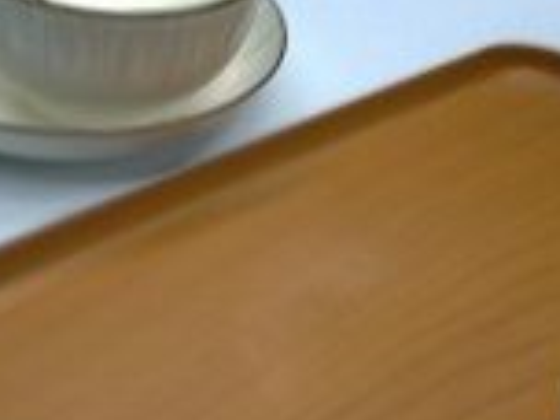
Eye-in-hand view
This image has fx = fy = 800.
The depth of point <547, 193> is forty-two centimetres.
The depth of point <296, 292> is thirty-two centimetres.
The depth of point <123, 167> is thirty-six centimetres.
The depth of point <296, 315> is thirty-one centimetres.
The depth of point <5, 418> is twenty-five centimetres.
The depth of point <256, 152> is thirty-seven centimetres.
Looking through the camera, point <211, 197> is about thirty-six centimetres away.
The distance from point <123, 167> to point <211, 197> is four centimetres.
